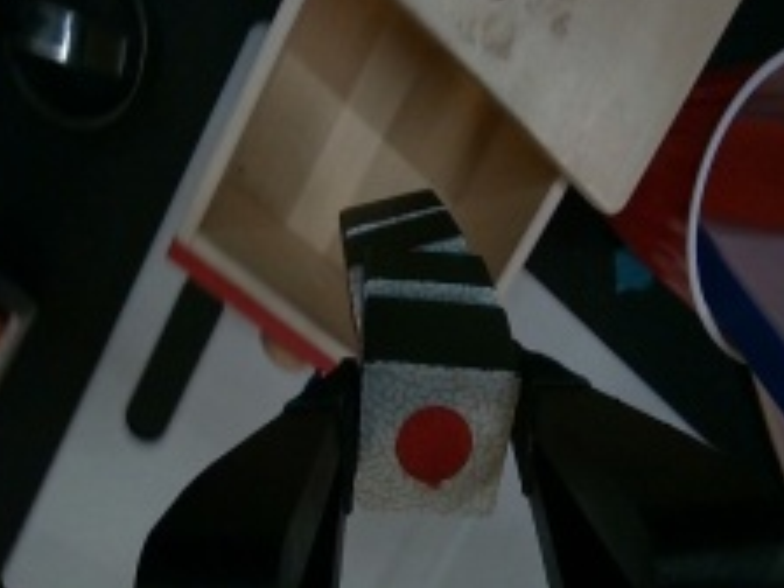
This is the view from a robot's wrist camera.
Not the length, the width: how wide is the sushi roll @ (435, 425)?
A) 0.022 meters B) 0.054 meters C) 0.034 meters
=> C
please estimate depth for the open drawer @ (369, 131)
A) 1.415 meters B) 0.296 meters C) 0.135 meters D) 0.647 meters
=> B
